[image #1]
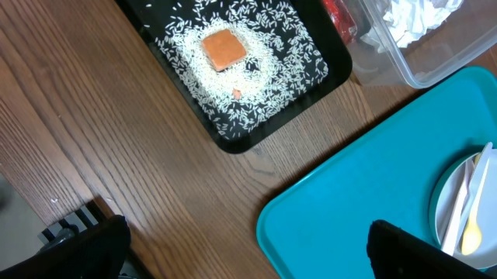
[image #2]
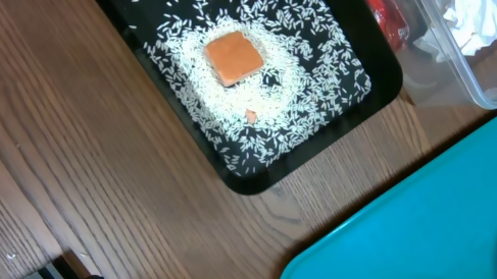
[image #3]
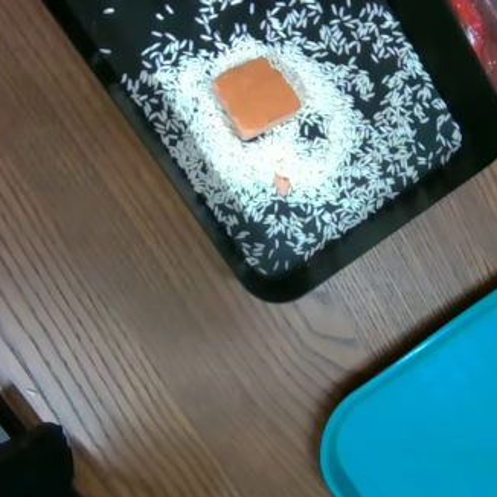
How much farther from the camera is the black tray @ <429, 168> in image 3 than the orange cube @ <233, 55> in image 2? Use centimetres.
4.6

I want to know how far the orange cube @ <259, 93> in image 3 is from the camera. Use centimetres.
28.2

